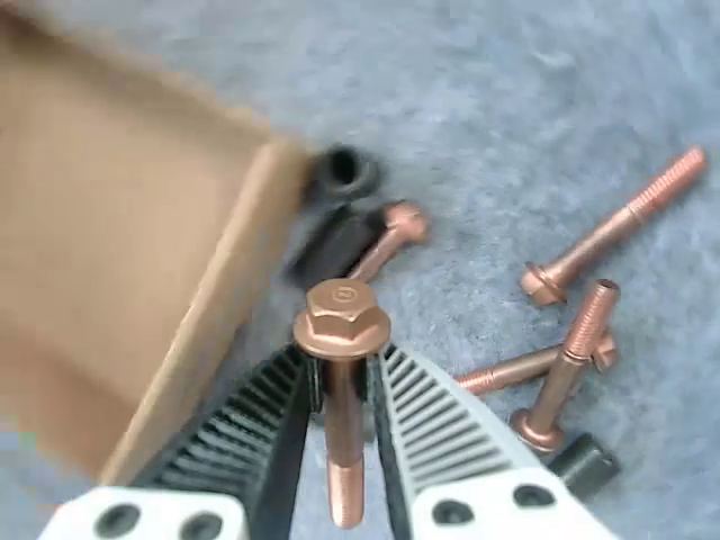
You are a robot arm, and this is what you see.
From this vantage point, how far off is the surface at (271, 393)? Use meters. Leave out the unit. 0.106
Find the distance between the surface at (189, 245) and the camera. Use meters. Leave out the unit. 0.220
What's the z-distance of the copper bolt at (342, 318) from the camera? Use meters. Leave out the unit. 0.110
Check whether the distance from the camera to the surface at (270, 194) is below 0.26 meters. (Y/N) Y
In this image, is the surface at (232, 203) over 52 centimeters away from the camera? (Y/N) N
